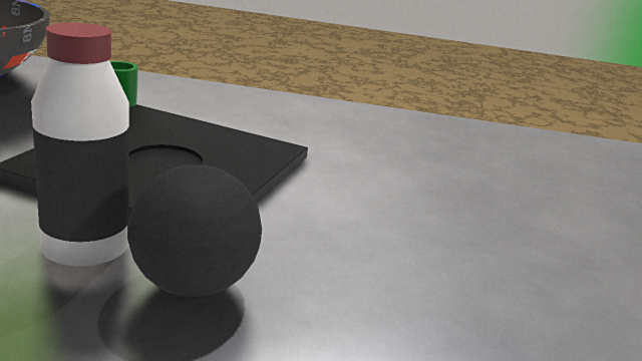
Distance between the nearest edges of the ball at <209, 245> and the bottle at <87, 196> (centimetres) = 1.6
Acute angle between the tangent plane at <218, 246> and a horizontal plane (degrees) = 76
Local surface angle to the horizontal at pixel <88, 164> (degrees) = 90
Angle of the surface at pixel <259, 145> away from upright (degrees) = 90
